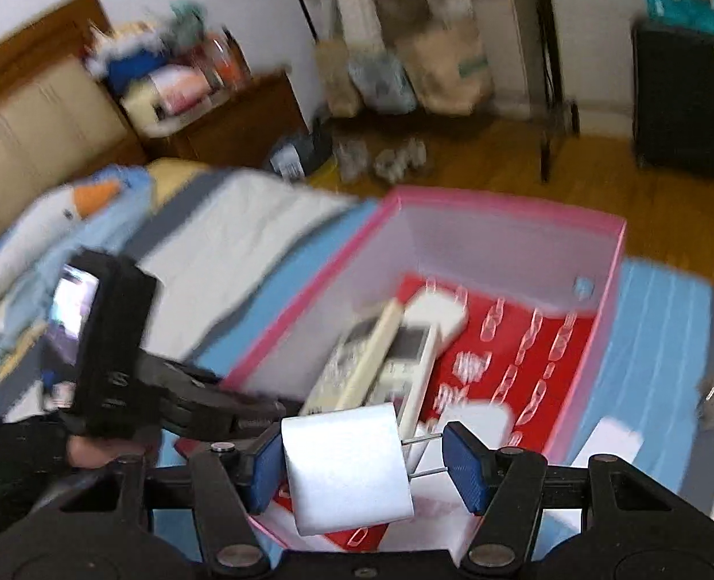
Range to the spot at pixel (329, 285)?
0.337 metres

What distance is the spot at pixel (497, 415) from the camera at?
0.264 metres

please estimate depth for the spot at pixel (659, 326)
0.309 metres

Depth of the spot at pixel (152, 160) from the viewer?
1.094 metres

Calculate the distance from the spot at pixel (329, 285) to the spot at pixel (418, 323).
0.077 metres

